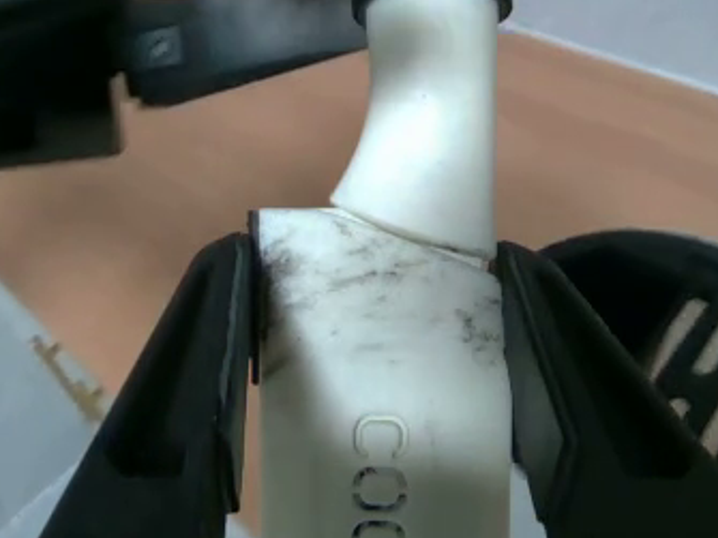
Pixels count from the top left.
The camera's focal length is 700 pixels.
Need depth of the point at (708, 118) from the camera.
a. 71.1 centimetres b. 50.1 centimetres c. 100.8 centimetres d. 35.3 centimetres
a

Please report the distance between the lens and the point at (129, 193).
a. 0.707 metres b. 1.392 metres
a

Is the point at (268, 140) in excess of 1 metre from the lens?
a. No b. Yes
a

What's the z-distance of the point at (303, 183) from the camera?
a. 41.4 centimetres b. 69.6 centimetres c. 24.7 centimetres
b

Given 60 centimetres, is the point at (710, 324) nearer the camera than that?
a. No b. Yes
b

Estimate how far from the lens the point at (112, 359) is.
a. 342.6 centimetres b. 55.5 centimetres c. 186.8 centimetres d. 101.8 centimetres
b

